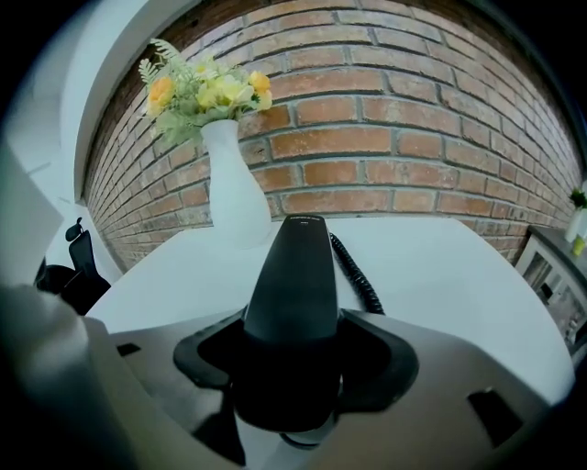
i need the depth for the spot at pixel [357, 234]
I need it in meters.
Approx. 0.227 m

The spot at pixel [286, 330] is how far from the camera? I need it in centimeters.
Approx. 7.3 cm

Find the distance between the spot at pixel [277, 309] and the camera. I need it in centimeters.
Approx. 8.3 cm

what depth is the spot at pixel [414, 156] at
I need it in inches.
Approx. 7.6 in

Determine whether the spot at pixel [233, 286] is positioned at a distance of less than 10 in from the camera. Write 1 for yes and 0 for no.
1

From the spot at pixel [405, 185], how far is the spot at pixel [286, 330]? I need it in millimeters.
Approx. 315 mm

